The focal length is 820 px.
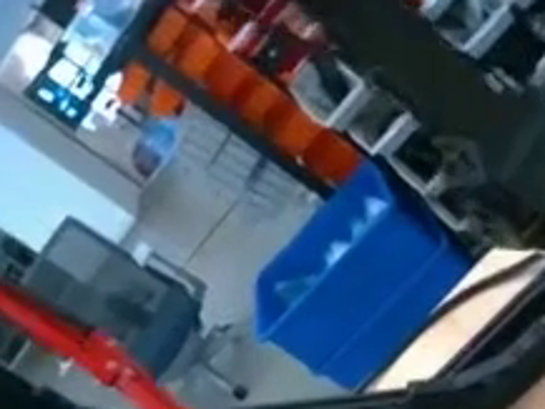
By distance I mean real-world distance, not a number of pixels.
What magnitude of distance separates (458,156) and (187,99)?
222.7 centimetres

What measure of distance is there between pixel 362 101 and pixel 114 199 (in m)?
2.720

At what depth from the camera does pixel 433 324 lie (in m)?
0.783

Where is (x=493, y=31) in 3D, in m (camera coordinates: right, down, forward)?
(0.529, -0.416, 2.159)

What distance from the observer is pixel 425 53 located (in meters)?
0.531

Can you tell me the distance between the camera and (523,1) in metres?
2.154

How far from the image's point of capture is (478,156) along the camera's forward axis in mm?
558

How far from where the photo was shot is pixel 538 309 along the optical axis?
65.8 centimetres

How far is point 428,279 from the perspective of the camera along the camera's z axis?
232.7 centimetres

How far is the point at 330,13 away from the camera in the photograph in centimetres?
49.5

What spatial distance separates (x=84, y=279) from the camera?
3.481 meters

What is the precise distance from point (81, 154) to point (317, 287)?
2.701 m

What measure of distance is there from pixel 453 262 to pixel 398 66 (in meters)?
1.862

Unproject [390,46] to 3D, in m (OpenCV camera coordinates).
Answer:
(0.068, -0.093, 0.519)

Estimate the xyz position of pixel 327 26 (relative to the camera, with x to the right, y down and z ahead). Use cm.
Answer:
(2.9, -10.2, 50.0)

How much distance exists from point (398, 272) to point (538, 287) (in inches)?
65.69

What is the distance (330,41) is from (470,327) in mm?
318

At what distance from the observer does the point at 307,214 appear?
3020 millimetres
